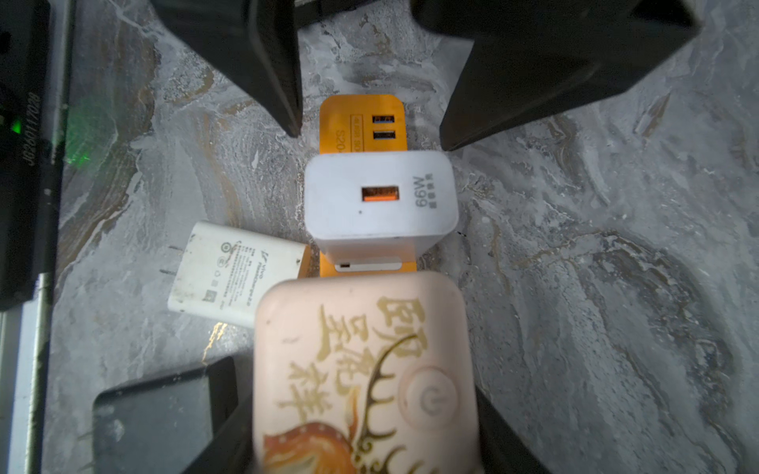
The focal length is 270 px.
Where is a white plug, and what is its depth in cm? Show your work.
Pixel: (380, 203)
Edge pixels: (304, 212), (458, 209)
Apparent size = sqrt((458 - 304)**2 + (212 - 209)**2) = 154 px
Actual size ~ 4.7 cm
Distance = focal length * actual size / apparent size = 270 * 4.7 / 154 = 8.2 cm
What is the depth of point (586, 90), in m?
0.070
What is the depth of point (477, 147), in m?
0.186
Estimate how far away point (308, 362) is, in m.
0.064
